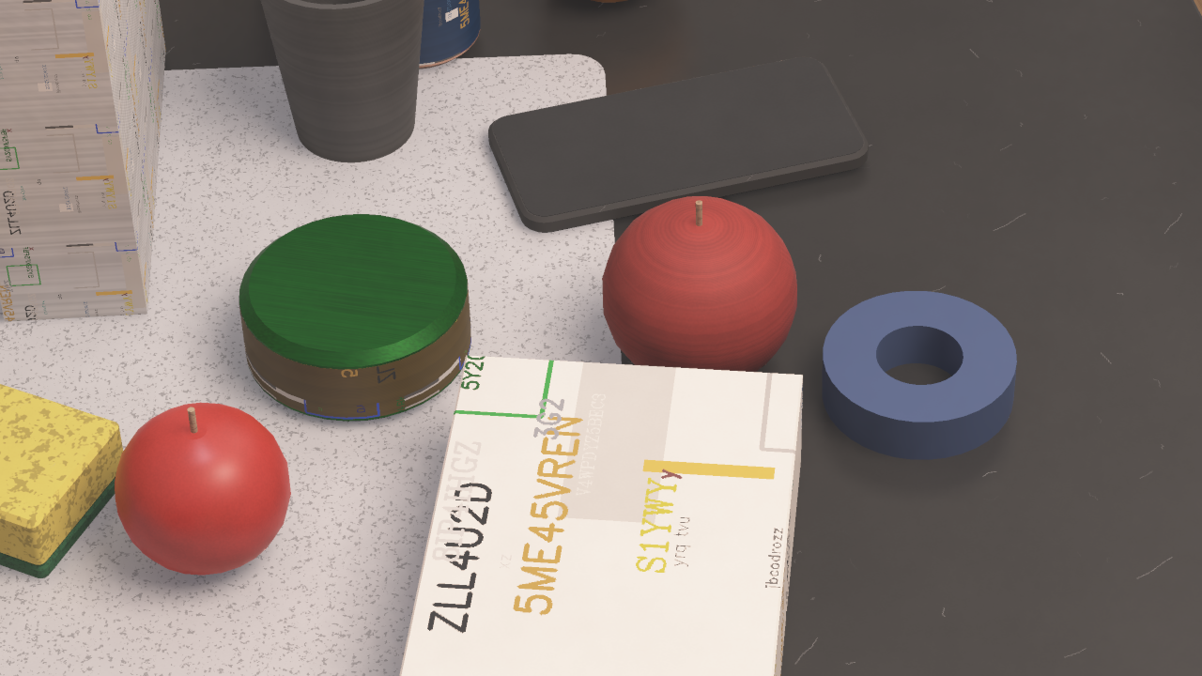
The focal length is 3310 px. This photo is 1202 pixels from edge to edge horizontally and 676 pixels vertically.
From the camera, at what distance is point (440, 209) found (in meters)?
1.31

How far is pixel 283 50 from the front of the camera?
4.257 feet

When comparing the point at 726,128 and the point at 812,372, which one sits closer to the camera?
the point at 812,372

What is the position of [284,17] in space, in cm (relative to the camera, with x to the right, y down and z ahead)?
(-12.3, -12.4, 127.9)

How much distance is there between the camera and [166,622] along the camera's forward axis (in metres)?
1.15

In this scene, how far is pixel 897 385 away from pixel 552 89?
0.24 metres

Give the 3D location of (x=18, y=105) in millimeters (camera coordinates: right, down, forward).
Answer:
(-211, -84, 1194)

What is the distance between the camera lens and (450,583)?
3.603ft

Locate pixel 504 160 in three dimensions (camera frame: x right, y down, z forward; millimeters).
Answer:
(-38, -71, 1317)

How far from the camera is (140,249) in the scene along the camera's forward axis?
1.25m

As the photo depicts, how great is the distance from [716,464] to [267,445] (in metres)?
0.16

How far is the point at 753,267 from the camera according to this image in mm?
1191

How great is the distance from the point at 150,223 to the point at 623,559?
28.9 centimetres

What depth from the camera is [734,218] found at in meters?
1.20

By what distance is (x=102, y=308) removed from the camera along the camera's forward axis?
1.26 m

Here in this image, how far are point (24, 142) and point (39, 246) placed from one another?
5.0 centimetres

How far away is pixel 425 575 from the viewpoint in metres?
1.10

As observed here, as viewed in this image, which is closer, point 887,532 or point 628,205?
point 887,532

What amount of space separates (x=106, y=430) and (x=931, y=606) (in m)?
0.30

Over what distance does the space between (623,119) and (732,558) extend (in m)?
0.28

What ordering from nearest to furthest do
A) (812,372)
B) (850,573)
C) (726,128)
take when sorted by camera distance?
1. (850,573)
2. (812,372)
3. (726,128)

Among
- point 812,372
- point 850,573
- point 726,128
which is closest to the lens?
point 850,573

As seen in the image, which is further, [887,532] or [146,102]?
[146,102]
